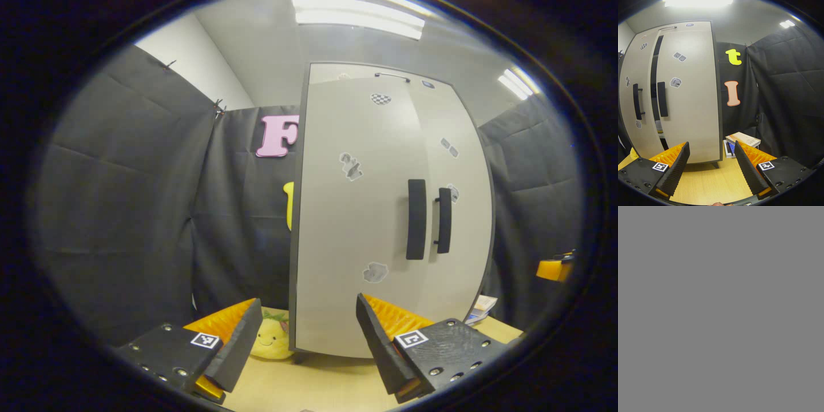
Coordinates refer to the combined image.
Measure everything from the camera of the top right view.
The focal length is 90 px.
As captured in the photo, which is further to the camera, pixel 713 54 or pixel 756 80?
pixel 756 80

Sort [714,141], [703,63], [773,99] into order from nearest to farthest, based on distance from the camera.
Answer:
1. [703,63]
2. [714,141]
3. [773,99]

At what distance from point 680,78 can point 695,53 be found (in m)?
0.134

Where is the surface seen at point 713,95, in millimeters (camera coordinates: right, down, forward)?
(-28, -32, 351)

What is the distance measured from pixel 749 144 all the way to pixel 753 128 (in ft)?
1.519

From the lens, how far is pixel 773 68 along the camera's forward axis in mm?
708

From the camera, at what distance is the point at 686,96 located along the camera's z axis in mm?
307

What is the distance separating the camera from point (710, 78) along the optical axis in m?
0.338

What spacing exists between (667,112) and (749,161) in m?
0.281

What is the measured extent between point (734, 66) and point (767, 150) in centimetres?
117.5

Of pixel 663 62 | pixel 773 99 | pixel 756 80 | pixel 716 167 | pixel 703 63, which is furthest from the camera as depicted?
pixel 756 80

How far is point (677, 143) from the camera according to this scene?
30.7 centimetres

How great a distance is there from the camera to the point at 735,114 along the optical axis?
995 mm

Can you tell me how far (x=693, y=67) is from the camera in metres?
0.306

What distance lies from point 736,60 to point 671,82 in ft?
3.123

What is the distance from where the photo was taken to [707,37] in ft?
1.017

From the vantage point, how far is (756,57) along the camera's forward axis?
0.903 metres

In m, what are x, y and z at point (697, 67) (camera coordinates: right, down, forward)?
(-0.084, -0.152, 0.313)

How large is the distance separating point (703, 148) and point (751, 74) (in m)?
1.035

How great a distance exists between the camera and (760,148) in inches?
35.64

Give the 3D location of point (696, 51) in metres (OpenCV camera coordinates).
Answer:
(-0.091, -0.237, 0.302)

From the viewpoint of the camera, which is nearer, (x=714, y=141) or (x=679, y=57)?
(x=679, y=57)
